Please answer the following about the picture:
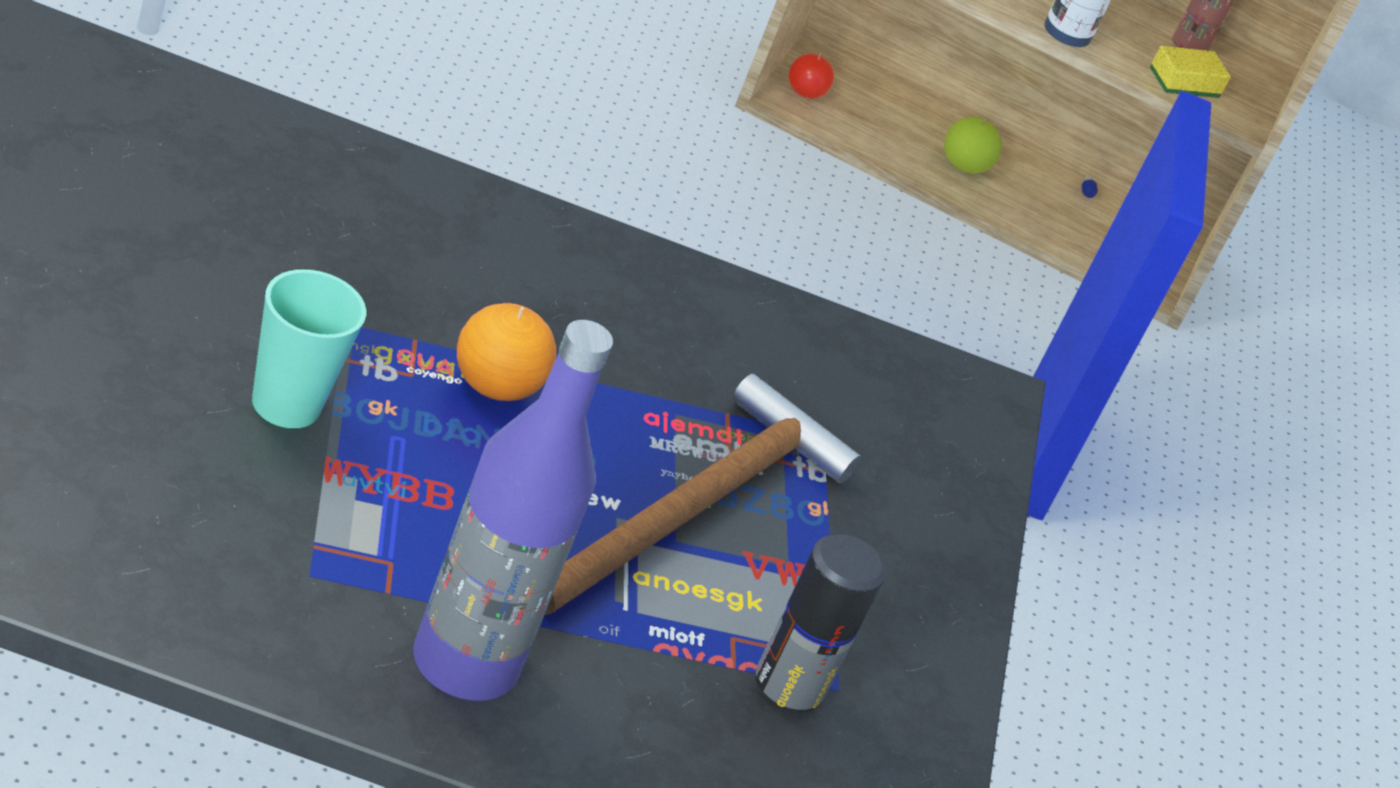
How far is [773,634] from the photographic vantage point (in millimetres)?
1979

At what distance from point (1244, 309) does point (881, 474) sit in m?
1.845

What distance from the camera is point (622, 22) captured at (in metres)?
3.999

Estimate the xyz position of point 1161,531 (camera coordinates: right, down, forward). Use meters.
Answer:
(0.578, 0.172, 3.516)

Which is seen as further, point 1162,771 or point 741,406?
point 1162,771

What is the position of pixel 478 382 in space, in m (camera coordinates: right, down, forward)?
(-0.167, -0.009, 2.113)

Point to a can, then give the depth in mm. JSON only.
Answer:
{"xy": [819, 622], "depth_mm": 1934}

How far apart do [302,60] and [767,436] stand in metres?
1.690

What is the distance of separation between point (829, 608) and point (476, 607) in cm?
24.7

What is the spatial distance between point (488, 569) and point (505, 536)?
3.3 centimetres

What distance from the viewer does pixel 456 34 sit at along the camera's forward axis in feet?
12.619

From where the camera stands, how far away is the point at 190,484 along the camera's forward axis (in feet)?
6.481

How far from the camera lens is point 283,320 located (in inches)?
78.00

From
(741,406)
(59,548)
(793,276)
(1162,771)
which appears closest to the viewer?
(59,548)

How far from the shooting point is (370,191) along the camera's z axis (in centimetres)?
228.8

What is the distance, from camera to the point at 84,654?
1838mm

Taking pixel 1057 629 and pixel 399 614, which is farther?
pixel 1057 629

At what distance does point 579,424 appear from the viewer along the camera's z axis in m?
1.781

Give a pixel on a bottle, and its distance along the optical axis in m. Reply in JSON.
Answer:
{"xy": [515, 531], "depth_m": 1.805}
